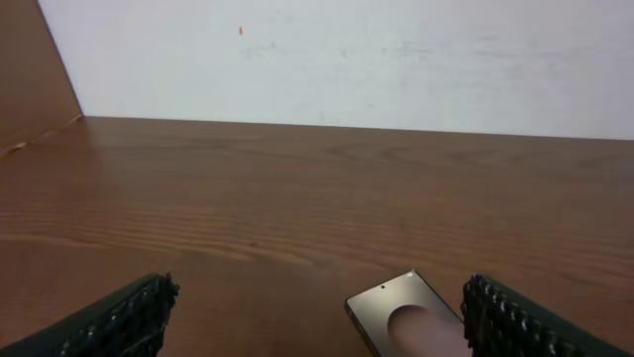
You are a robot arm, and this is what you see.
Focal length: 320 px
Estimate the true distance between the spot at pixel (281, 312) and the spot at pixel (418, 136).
0.42 m
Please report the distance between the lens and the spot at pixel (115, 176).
0.46 m
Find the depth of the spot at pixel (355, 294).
0.29 m
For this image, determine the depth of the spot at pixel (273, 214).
0.39 m
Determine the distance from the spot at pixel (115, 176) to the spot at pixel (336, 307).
0.38 m
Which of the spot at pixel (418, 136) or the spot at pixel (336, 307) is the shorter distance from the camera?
the spot at pixel (336, 307)
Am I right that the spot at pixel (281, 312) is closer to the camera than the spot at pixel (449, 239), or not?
yep
